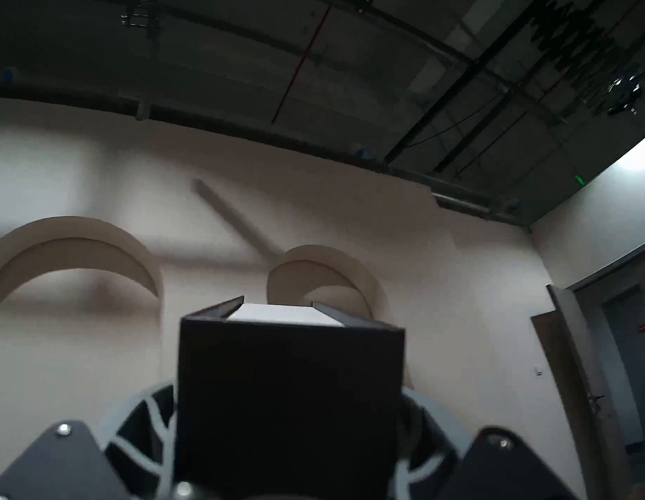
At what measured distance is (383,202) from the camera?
8.533 feet

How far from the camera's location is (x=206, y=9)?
3098 millimetres

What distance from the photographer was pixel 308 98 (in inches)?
163.64

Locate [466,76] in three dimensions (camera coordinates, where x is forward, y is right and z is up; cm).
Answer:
(199.5, 84.5, 101.0)

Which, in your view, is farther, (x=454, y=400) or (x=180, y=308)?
(x=454, y=400)

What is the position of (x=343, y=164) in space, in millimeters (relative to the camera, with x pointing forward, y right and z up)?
(2632, 164, 642)

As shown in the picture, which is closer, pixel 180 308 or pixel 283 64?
pixel 180 308

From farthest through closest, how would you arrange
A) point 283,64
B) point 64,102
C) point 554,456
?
point 283,64, point 554,456, point 64,102

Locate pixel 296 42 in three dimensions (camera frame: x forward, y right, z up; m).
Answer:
(3.578, -0.245, 2.205)

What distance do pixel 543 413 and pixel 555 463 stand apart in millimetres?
396

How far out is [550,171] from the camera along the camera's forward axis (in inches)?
214.33

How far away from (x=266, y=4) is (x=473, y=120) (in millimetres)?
2887

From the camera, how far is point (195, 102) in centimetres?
384.0

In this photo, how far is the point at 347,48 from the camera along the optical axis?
3.746m

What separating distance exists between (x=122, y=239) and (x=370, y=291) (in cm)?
146.0

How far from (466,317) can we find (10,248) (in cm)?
264.3

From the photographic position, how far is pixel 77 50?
2.960 meters

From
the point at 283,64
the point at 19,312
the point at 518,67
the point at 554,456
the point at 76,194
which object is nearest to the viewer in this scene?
the point at 19,312

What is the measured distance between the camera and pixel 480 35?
4.101 metres

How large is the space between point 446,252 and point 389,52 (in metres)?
2.588

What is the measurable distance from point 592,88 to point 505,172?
15.372 feet

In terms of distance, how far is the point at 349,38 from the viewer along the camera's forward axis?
12.009 ft
